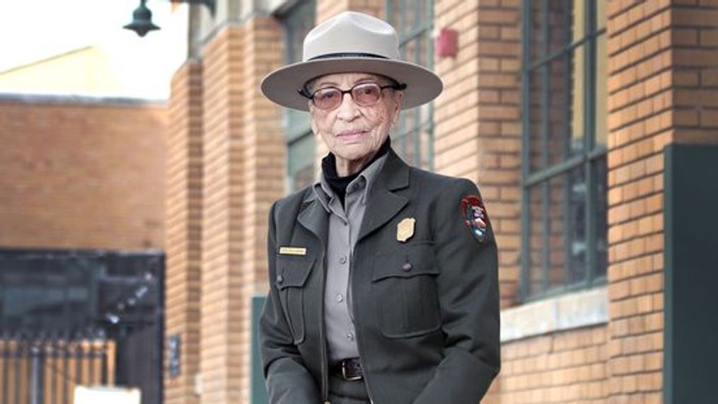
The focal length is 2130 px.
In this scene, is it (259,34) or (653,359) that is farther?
(259,34)

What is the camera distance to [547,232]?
10.3m

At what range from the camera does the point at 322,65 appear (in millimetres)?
4984

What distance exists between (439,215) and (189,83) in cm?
1220

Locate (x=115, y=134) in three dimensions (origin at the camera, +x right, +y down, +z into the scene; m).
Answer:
(-3.36, -0.93, 29.42)

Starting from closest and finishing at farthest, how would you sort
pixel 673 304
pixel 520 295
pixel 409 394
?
pixel 409 394
pixel 673 304
pixel 520 295

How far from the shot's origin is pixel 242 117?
51.0 feet

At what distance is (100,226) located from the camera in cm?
2909

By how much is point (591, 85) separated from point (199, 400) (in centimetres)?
780

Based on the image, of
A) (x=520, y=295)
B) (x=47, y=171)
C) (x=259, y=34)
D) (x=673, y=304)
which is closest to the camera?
(x=673, y=304)

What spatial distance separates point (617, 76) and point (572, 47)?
1.52 metres

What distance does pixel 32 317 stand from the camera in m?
24.6

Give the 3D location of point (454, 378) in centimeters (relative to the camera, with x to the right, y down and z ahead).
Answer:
(21, 39, 470)

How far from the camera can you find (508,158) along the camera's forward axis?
10.6m

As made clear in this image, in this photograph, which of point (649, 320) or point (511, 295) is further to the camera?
point (511, 295)

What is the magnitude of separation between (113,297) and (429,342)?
18.9 metres

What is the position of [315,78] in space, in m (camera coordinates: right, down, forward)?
(-0.10, -0.29, 5.05)

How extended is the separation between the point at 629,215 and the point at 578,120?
5.47ft

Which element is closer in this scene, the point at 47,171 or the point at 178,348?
the point at 178,348

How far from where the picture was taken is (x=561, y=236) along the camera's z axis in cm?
1016

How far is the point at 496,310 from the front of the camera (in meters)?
4.79

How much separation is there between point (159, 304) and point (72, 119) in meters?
10.1

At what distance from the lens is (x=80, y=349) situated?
821 inches
